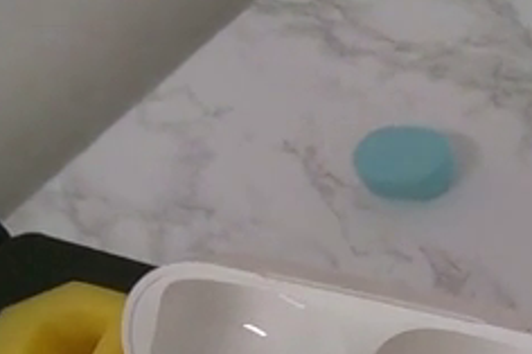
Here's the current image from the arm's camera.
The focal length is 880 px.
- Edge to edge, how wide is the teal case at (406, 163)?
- Around 5.9 centimeters.
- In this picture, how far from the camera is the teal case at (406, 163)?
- Around 51.7 centimeters.
